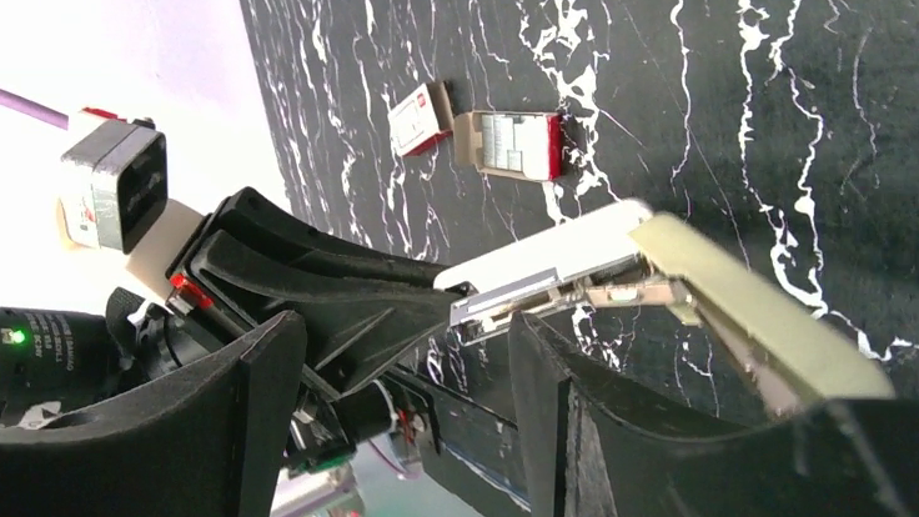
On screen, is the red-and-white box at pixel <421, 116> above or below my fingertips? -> Above.
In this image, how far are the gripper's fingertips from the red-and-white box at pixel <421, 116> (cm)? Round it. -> 28 cm.
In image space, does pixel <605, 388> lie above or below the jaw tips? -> Below.
